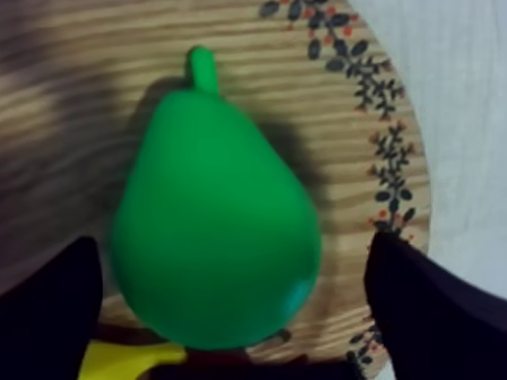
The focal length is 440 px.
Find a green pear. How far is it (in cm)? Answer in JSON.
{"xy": [212, 238], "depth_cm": 12.6}
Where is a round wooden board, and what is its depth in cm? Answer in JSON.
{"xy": [19, 78], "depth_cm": 14.4}
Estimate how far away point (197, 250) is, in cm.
12.7
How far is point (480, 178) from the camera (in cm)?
22.9
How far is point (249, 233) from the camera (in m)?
0.126
